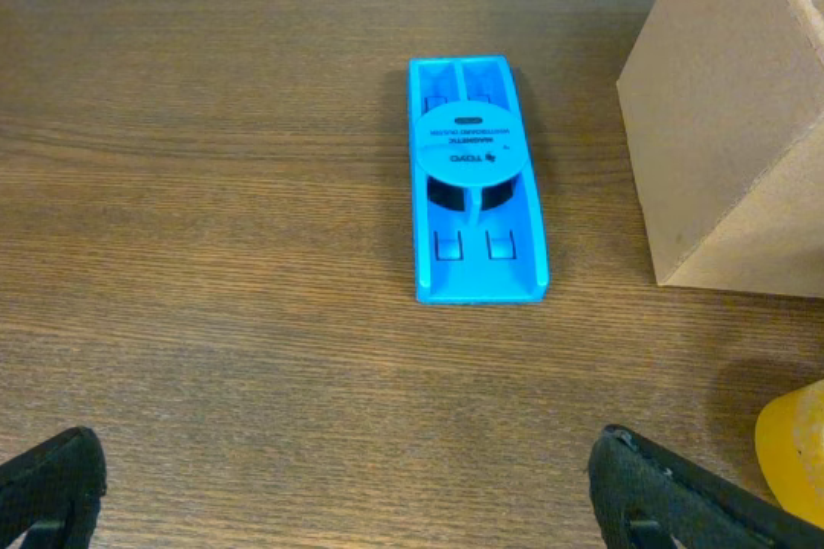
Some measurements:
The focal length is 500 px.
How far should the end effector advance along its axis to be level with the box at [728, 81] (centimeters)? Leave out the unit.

11

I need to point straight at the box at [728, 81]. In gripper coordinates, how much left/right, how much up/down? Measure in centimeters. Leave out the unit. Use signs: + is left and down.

(-13, -6)

